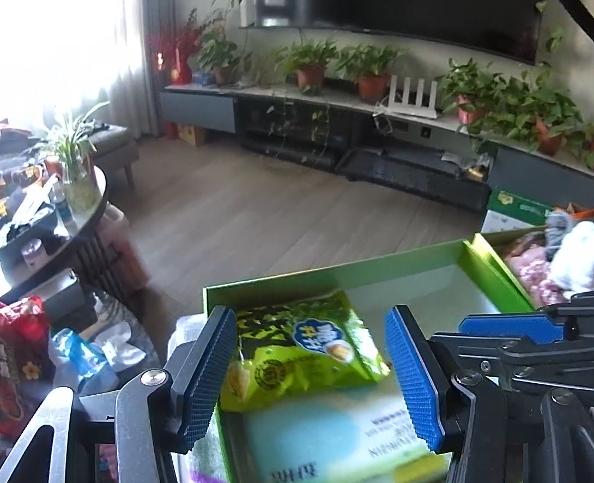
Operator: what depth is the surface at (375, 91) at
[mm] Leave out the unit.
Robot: 1411
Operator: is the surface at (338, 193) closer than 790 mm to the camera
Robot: No
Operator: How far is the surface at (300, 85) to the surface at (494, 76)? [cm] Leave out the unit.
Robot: 93.2
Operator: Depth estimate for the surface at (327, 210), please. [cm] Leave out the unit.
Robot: 148.2
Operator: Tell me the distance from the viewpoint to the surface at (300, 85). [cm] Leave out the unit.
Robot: 156.1
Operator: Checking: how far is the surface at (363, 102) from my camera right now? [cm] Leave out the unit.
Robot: 146.3
